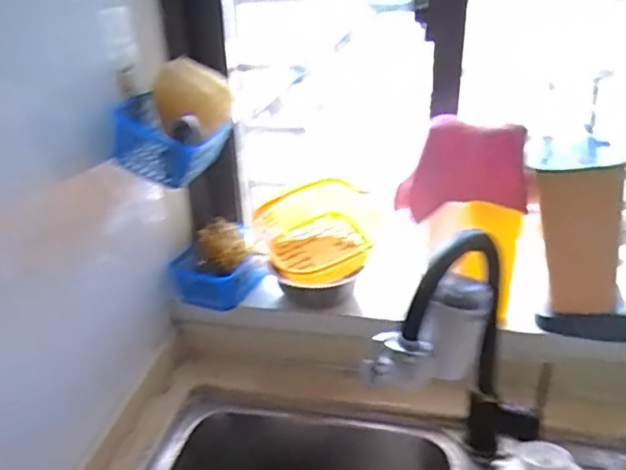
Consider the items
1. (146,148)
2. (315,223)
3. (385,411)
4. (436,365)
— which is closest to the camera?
(436,365)

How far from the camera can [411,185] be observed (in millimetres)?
827

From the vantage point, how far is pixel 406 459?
3.316 feet

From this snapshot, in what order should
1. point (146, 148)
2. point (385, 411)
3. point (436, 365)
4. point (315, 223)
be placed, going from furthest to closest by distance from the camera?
1. point (315, 223)
2. point (385, 411)
3. point (146, 148)
4. point (436, 365)

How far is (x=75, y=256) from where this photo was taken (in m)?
1.015

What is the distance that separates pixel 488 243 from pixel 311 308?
364mm

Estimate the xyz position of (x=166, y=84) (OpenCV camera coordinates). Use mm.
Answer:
(-197, -202, 781)

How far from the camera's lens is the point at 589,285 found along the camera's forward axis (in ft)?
2.677

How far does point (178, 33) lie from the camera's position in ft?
2.874

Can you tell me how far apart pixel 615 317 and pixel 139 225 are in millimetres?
761

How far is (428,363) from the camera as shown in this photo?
0.563m

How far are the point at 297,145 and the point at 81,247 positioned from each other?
0.588 m

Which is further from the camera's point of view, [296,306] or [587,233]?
[296,306]

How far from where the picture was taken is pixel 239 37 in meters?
1.164

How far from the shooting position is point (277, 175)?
1365 millimetres

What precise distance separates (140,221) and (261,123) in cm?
40.7

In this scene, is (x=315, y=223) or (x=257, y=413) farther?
(x=315, y=223)

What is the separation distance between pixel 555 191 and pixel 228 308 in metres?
0.516

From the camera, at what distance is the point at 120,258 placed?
1.049m

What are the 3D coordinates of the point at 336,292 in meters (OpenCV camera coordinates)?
(0.036, 0.090, 0.912)

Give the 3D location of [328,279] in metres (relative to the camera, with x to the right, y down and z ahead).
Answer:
(0.023, 0.066, 0.863)

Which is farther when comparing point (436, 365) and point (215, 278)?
point (215, 278)

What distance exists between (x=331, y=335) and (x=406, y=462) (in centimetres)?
27.9
